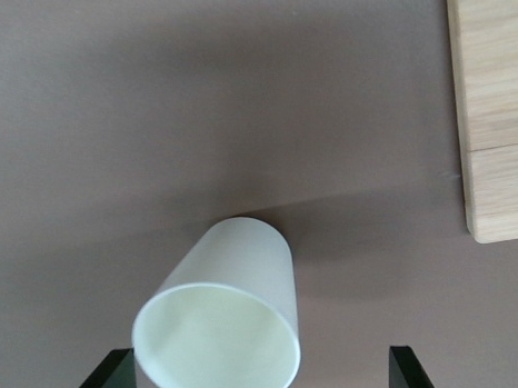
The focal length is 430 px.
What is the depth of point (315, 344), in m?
0.29
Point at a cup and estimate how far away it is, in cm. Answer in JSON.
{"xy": [215, 335], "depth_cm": 22.3}
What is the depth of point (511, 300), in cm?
26.2
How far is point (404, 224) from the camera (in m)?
0.25
